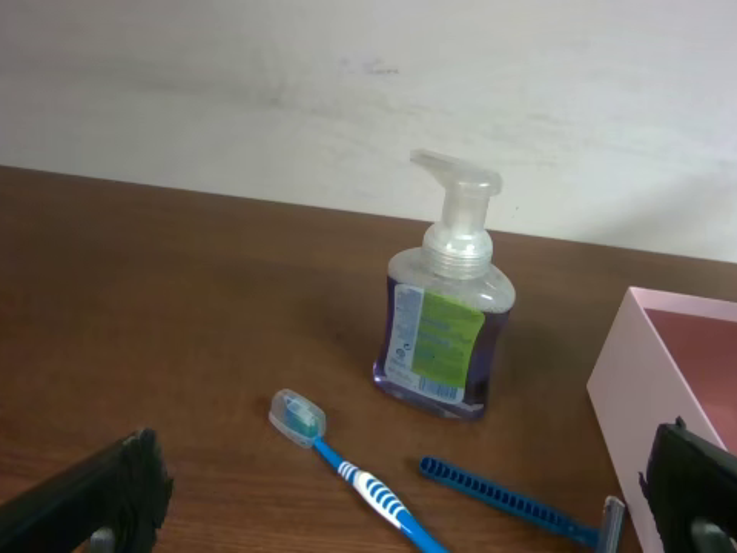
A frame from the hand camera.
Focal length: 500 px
Operator: How far does the TCP still need to travel forward to reach the level of the bottle? A rough figure will do. Spell it out.
Robot: One hundred eighty-eight millimetres
Operator: Looking at the image, does the blue-and-white toothbrush sit to the right of the end effector?
Robot: No
Operator: Check whether the end effector's approach axis comes within 47 millimetres of the bottle.
Robot: No
Operator: Could you estimate how far the blue-and-white toothbrush is from the camera? A rough figure will do. Spell it out.
Robot: Two hundred ninety-nine millimetres
